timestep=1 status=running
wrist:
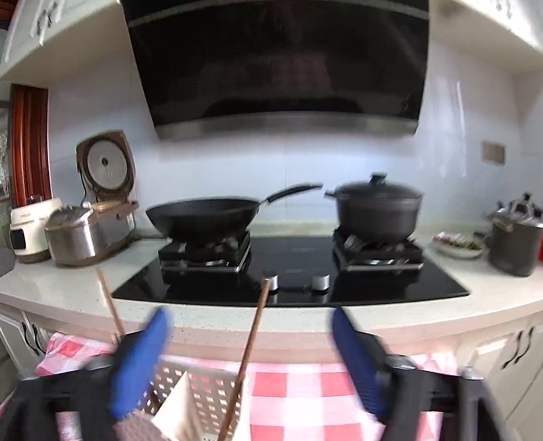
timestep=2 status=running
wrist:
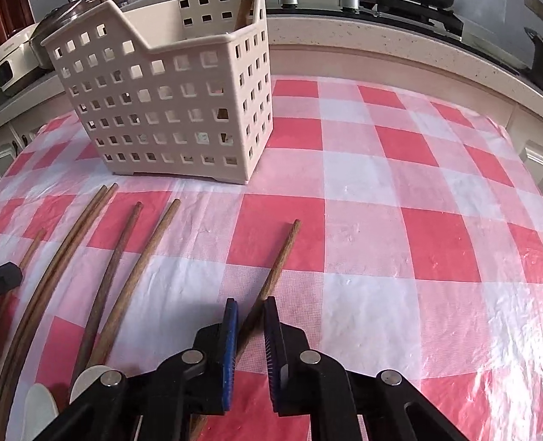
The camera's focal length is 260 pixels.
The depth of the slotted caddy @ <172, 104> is 5.7 in.
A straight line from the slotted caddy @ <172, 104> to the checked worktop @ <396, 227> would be 6.4 in long.
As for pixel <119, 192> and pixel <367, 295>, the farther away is pixel <119, 192>.
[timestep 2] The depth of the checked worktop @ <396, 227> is 6.3 in.
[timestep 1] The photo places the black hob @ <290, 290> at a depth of 20.4 in.
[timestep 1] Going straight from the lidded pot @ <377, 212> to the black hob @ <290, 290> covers 10.3 in.
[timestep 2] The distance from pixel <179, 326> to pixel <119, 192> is 5.5 in.
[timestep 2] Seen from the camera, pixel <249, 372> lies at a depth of 4.3 in.
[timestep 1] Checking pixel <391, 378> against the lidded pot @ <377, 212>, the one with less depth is pixel <391, 378>.
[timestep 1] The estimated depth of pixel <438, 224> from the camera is 36.5 in.
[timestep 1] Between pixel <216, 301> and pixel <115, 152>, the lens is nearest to pixel <216, 301>.
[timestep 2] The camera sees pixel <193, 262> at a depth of 5.9 in.
